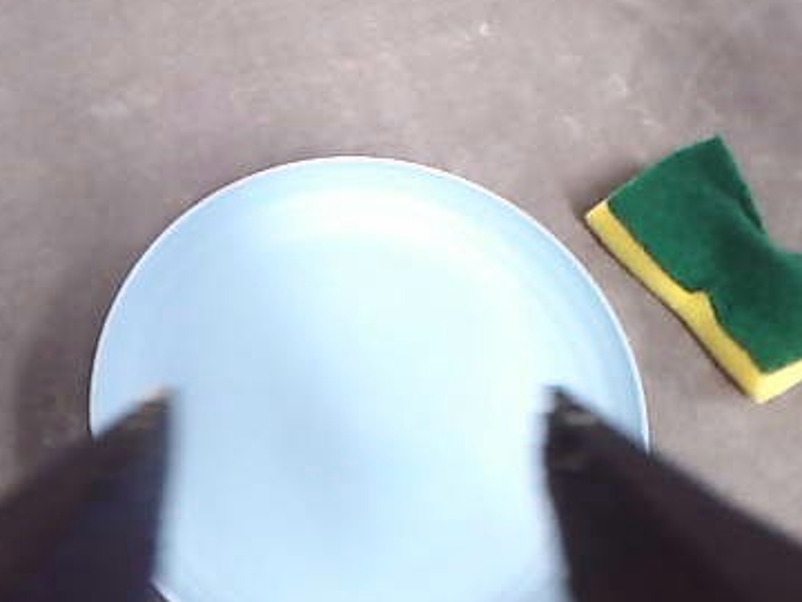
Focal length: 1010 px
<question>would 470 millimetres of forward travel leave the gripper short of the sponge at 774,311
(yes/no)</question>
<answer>no</answer>
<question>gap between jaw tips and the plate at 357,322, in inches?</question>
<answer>Close to 10.6 inches.</answer>
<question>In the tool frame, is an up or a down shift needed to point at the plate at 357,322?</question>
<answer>The gripper should go down.</answer>
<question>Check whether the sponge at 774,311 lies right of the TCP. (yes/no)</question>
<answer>yes</answer>
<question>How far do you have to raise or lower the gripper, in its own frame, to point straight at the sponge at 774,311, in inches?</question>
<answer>Go 4.0 inches down.</answer>
